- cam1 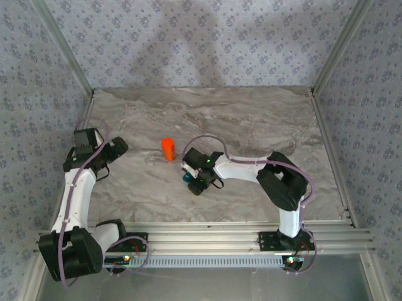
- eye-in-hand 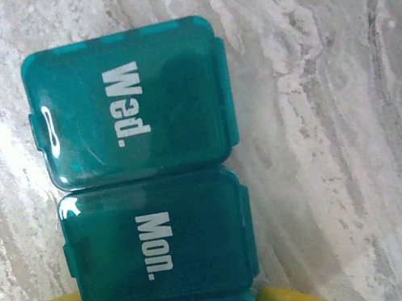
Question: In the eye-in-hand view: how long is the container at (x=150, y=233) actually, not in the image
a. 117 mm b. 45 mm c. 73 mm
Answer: b

